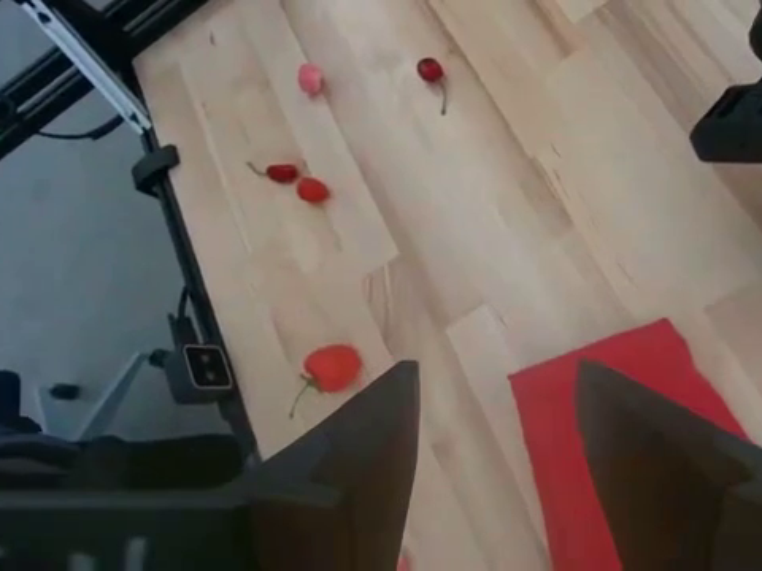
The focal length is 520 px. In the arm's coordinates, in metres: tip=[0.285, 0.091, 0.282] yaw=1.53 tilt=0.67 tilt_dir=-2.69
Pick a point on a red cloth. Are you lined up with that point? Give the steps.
Red cloth: pixel (645, 351)
Going straight down, the gripper lands at: (611, 397)
Offset right in the image: about 0.026 m
Offset up in the image: about 0.032 m
Image right, in the arm's axes = (cos(yaw), sin(yaw)) = (cos(1.53), sin(1.53)) = (0.041, 0.999)
Image up, in the arm's axes = (-sin(yaw), cos(yaw)) = (-0.999, 0.041)
Move = offset right * image right + offset up * image up = 0.026 * (0.041, 0.999) + 0.032 * (-0.999, 0.041) = (-0.031, 0.027) m
Goal = tip + move = (0.285, 0.091) + (-0.031, 0.027) = (0.254, 0.118) m
Distance to move = sqrt((-0.031)^2 + 0.027^2) = 0.041 m
Lined up (within 0.02 m)? 0.041 >= 0.02, so no
